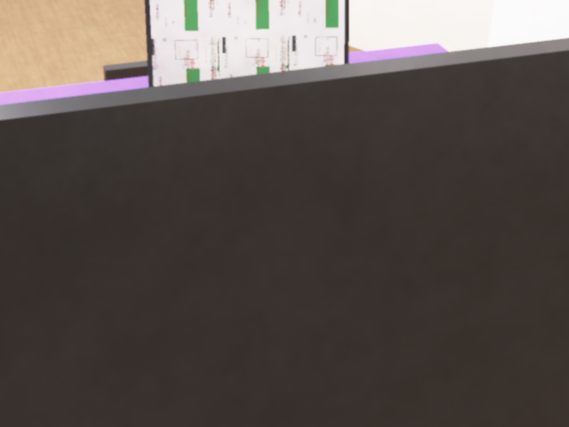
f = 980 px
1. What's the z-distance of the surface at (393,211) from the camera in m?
The depth is 0.68 metres.
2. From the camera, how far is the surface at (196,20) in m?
About 1.70 metres.
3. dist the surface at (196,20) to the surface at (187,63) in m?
They're about 0.08 metres apart.
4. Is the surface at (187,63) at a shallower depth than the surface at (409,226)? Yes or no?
No.
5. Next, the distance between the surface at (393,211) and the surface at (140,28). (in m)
It's about 3.85 metres.
